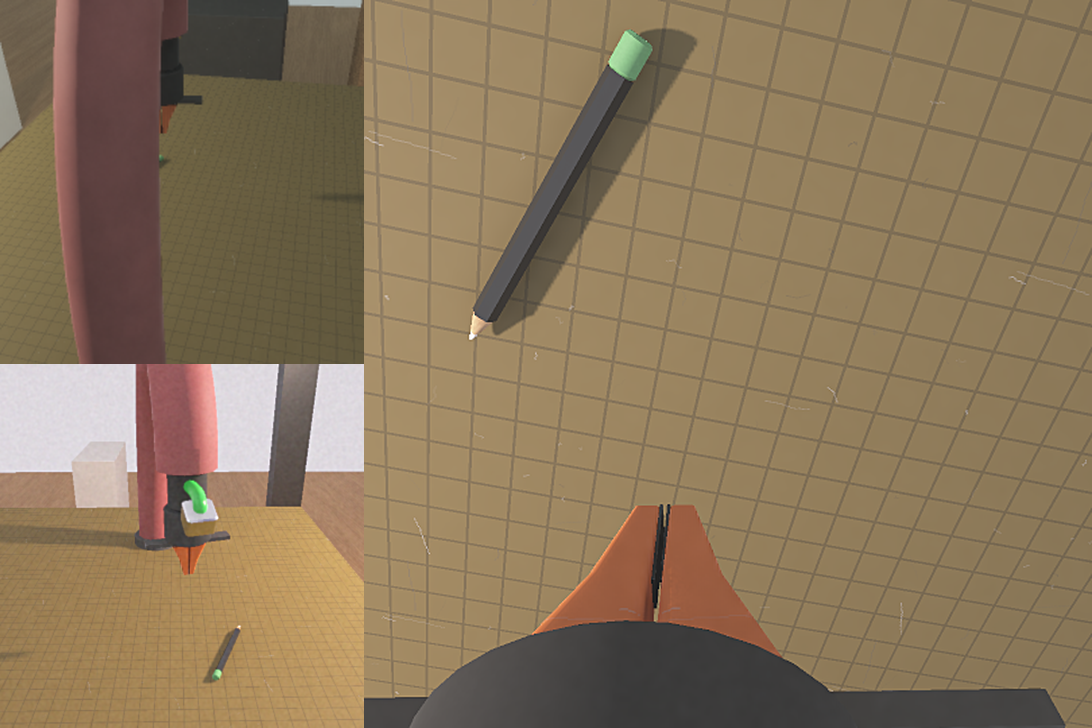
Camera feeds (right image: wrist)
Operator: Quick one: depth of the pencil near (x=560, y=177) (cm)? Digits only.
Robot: 18.6
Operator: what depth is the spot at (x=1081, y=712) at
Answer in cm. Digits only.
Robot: 30.6
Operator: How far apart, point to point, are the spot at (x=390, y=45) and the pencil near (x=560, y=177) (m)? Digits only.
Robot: 0.061
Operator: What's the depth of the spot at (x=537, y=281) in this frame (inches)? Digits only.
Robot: 8.2
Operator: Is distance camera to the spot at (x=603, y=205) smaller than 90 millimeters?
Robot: No.
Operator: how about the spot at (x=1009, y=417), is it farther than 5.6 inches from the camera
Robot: Yes.
